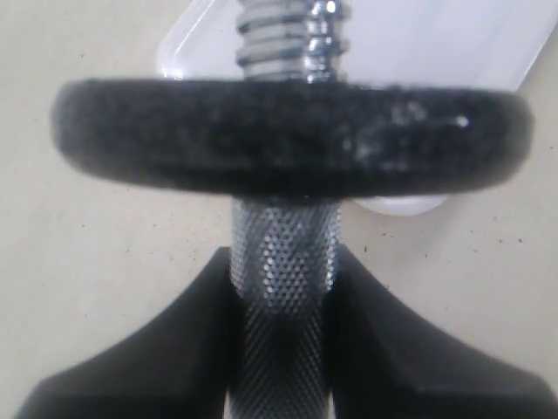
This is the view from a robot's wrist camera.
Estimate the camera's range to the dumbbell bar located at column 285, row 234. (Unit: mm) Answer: 94
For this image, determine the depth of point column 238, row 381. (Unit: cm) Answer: 10.2
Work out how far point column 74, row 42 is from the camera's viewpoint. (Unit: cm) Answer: 34.0
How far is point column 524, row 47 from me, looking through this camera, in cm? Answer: 23.0
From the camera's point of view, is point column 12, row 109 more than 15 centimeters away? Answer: Yes.
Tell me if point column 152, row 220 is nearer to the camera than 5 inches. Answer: No.
